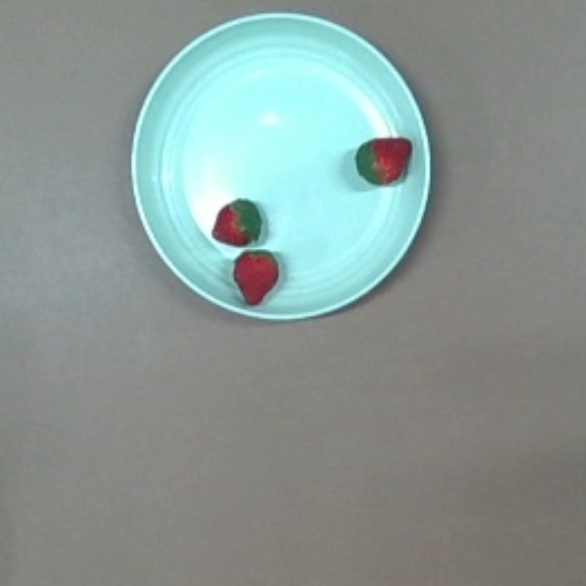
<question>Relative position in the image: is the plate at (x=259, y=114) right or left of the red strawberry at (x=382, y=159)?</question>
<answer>Left</answer>
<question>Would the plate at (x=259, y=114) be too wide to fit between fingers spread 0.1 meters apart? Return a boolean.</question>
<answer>True</answer>
